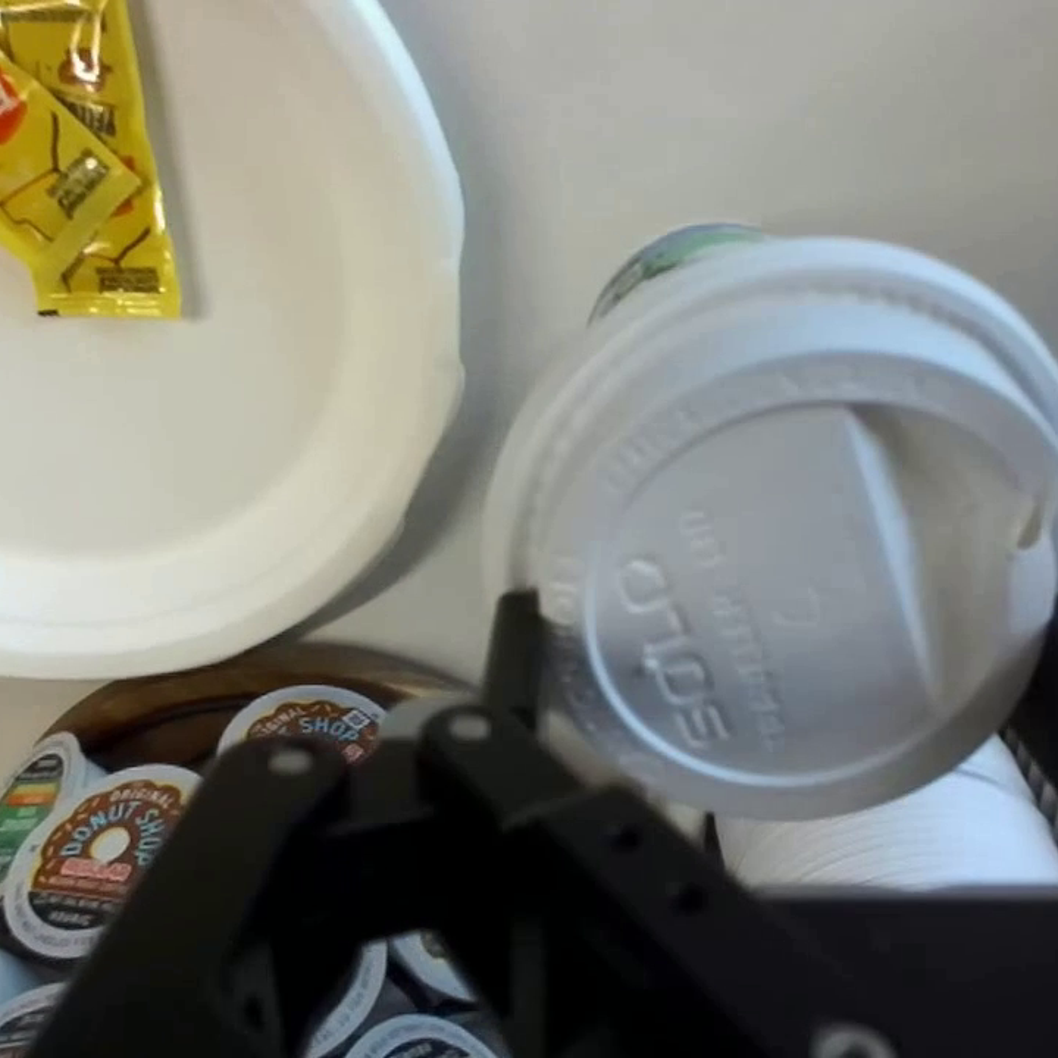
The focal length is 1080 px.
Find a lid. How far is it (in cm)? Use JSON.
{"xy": [794, 515], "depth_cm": 14.6}
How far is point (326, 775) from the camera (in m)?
0.111
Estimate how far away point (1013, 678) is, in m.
0.160
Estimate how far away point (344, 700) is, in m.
0.302
